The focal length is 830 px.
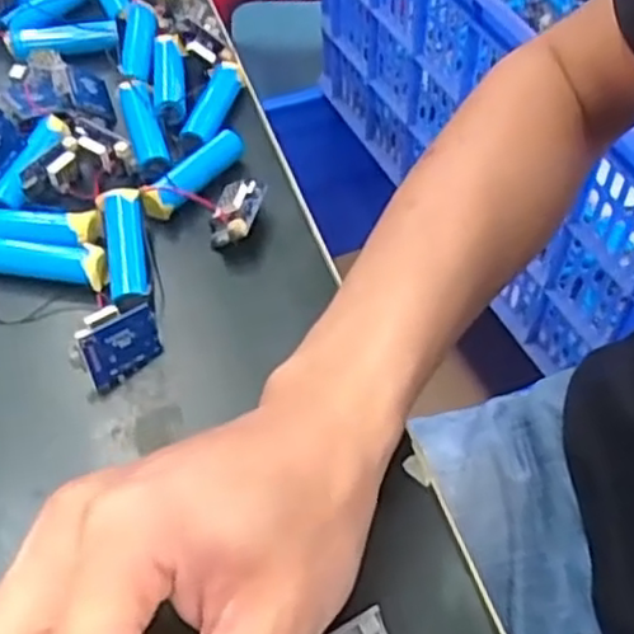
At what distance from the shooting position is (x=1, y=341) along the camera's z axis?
329mm

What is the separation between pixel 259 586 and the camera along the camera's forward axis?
204mm

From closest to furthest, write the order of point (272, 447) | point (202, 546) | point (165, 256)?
point (202, 546), point (272, 447), point (165, 256)

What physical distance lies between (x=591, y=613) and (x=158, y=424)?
264 mm

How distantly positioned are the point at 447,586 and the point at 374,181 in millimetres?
807

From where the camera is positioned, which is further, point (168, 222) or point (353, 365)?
point (168, 222)

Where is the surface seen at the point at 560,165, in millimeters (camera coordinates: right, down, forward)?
(105, -65, 352)

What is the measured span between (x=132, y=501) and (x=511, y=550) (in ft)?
1.006

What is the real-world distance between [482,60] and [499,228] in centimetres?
37.9

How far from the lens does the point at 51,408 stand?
315mm

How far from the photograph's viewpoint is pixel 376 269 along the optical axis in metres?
0.303

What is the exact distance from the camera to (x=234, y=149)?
369 mm

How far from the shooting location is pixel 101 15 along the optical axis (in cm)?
41.3

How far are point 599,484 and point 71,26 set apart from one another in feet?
1.131

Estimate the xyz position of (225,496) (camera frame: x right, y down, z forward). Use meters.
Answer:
(-0.022, 0.043, 0.205)

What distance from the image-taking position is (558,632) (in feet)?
1.465

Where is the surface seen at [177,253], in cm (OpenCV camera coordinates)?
(-5.9, -2.7, 35.6)

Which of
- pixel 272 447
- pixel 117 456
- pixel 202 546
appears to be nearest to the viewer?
pixel 202 546

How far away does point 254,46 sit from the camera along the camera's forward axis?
58.42 inches

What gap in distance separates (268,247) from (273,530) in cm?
17.6

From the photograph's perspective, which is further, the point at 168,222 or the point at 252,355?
the point at 168,222

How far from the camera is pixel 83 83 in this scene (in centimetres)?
38.4

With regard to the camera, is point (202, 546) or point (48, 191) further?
point (48, 191)
